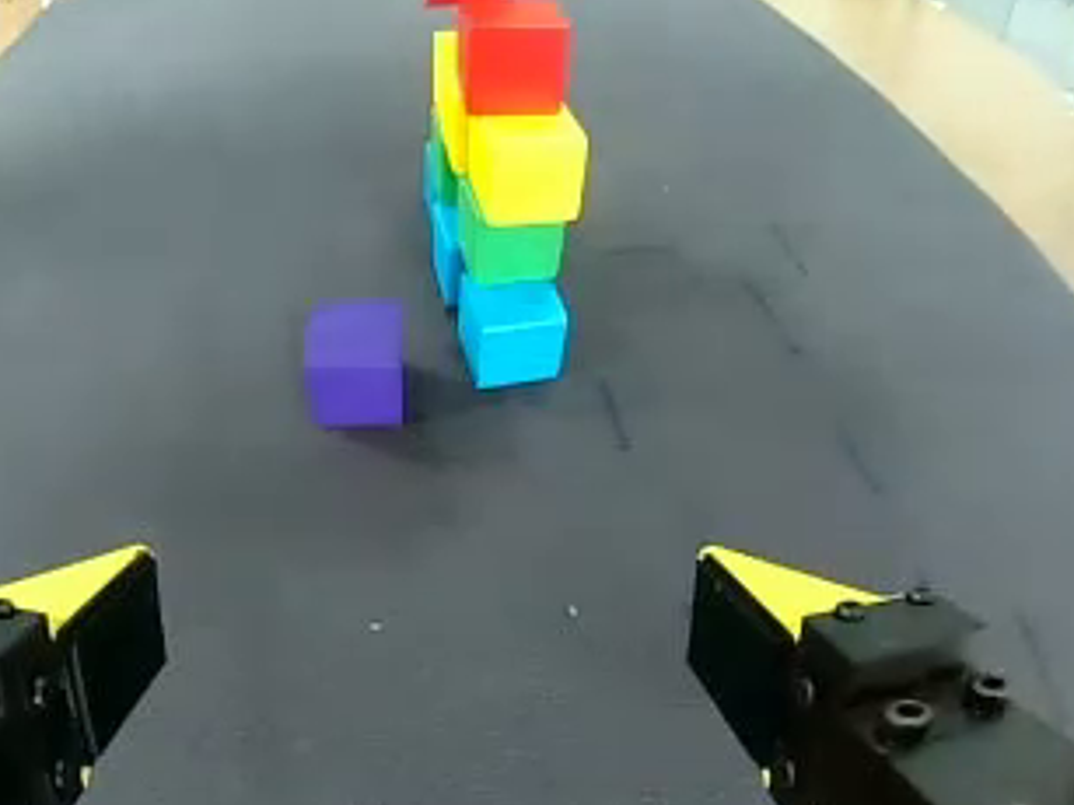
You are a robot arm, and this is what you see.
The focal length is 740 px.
1. what is distance of the purple cube near (355, 362) to the camera
225 mm
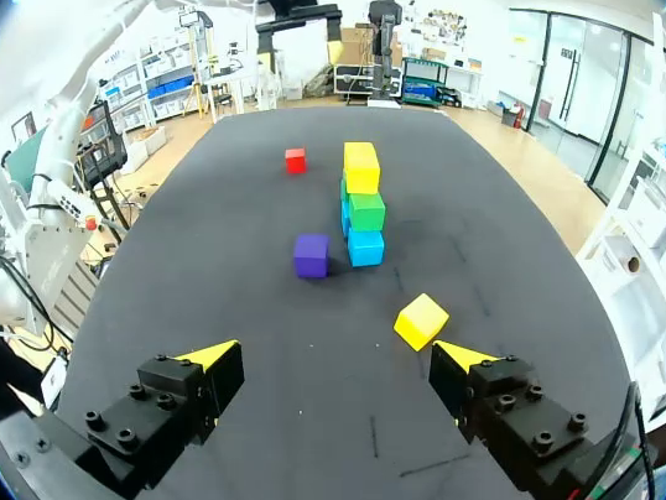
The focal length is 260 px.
2. what is distance of the purple cube near (311, 256) to the camera
237 mm
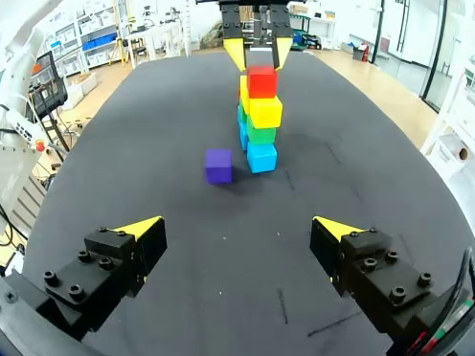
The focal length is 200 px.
3. what is distance of the worktop near (354, 166) to the camera
267 mm
